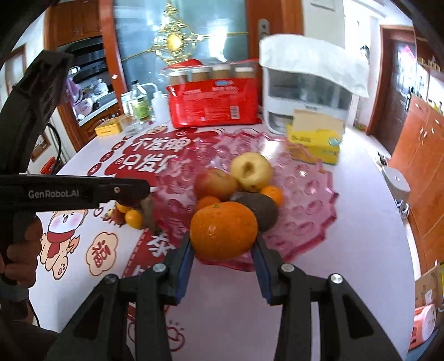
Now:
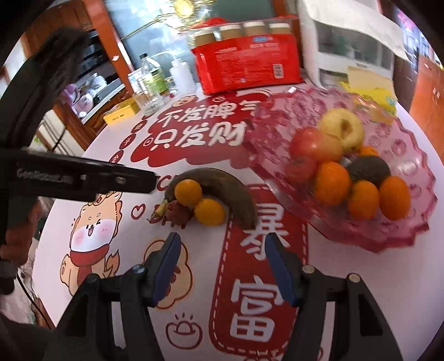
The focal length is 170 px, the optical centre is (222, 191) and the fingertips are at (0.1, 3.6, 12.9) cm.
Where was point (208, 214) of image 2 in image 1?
[132, 221]
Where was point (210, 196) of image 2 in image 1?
[138, 209]
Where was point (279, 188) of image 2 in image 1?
[169, 213]
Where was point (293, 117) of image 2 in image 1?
[214, 157]
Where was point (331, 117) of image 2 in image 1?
[239, 159]
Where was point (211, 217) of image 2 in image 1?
[133, 223]
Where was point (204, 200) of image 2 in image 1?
[132, 211]
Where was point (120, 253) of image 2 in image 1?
[80, 237]
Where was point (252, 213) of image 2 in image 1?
[155, 225]
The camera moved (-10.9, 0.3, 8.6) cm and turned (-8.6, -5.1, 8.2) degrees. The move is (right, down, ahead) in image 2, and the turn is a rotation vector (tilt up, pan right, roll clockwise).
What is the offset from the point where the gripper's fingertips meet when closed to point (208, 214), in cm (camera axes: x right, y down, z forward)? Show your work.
In image 1: (132, 221)
Lens distortion: too large to triangulate
Estimated depth ≈ 18.8 cm
Right of the camera = (x − centre x) × depth / focal length = (208 − 222) × 18.8 / 170 = -1.5 cm
Down from the camera = (y − centre y) × depth / focal length = (214 − 191) × 18.8 / 170 = 2.5 cm
From the fingertips = (right, down, depth) − fingertips = (-1.5, 2.5, 18.8) − (0.1, 3.6, 12.9) = (-1.6, -1.1, 5.9) cm
Between the fingers? no
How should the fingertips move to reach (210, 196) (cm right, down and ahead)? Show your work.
In image 1: (138, 209)
Lens distortion: too large to triangulate
Estimated depth ≈ 21.6 cm
Right of the camera = (x − centre x) × depth / focal length = (210 − 222) × 21.6 / 170 = -1.5 cm
Down from the camera = (y − centre y) × depth / focal length = (196 − 191) × 21.6 / 170 = 0.6 cm
From the fingertips = (right, down, depth) − fingertips = (-1.5, 0.6, 21.6) − (0.1, 3.6, 12.9) = (-1.6, -3.0, 8.7) cm
Between the fingers? no
